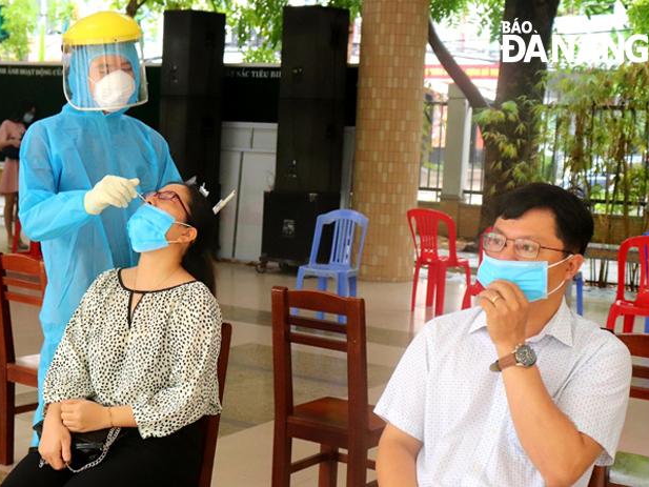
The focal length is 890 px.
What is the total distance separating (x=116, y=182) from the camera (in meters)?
2.31

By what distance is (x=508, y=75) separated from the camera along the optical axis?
32.1 feet

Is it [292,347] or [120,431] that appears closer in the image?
[120,431]

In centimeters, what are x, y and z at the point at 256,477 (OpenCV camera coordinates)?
(-25, 87, 332)

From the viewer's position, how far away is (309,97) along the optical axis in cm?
849

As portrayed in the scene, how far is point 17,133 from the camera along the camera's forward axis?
371 inches

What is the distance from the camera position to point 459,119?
1203 centimetres

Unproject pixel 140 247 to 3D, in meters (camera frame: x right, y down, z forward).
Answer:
(-0.49, 0.01, 2.35)

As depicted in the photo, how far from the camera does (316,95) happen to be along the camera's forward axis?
8.48 meters

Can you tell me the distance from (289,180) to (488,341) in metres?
7.00

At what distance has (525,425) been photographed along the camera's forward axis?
5.21 ft

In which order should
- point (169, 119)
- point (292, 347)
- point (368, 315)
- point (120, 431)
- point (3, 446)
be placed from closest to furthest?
point (120, 431)
point (3, 446)
point (292, 347)
point (368, 315)
point (169, 119)

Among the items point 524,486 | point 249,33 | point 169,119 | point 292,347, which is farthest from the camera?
point 249,33

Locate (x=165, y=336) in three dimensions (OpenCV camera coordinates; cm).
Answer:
(-40, 23, 226)

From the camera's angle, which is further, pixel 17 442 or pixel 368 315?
pixel 368 315

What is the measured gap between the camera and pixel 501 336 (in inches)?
62.8

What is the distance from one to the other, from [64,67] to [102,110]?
165 millimetres

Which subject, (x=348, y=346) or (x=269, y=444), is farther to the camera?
(x=269, y=444)

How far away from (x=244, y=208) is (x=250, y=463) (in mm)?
6196

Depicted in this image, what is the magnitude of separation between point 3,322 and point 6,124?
6.67 metres

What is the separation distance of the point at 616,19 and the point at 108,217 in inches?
683

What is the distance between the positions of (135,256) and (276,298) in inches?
18.1

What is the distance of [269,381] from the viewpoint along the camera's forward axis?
4.70m
